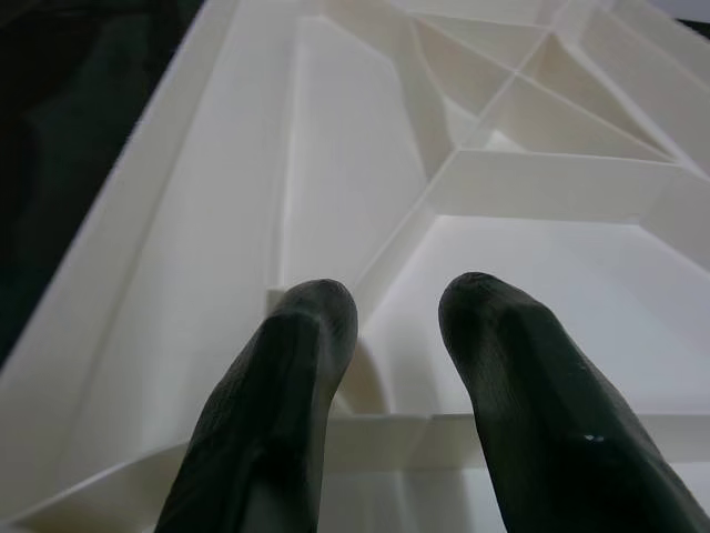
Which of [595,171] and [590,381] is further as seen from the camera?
[595,171]

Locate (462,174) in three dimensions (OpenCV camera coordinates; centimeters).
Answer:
(3.9, -3.5, 17.2)

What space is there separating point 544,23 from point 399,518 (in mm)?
299

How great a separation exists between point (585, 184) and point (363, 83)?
0.397ft

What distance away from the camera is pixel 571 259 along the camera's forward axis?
0.18 meters

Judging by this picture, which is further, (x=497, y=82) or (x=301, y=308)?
(x=497, y=82)

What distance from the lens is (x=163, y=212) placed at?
161mm

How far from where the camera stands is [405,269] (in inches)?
6.35

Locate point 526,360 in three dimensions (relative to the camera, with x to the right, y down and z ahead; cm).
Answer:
(2.5, 1.4, 6.6)

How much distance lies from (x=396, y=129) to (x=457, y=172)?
5.5cm

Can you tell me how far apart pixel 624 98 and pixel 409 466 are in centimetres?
23.8

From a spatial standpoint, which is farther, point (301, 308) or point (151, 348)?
point (151, 348)

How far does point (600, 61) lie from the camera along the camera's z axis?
265 millimetres

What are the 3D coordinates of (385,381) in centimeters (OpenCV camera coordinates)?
(0.7, 3.1, 12.5)

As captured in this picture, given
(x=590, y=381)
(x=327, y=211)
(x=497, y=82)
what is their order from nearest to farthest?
(x=590, y=381), (x=327, y=211), (x=497, y=82)

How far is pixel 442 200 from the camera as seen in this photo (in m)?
0.18

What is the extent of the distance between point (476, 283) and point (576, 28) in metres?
0.27

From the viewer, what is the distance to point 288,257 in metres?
0.15

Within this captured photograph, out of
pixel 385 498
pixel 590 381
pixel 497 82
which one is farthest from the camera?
pixel 497 82

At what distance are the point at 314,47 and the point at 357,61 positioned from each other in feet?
0.09

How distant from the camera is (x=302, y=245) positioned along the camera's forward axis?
0.16 metres

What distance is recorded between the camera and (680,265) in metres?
0.18

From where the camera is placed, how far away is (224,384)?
2.66 inches
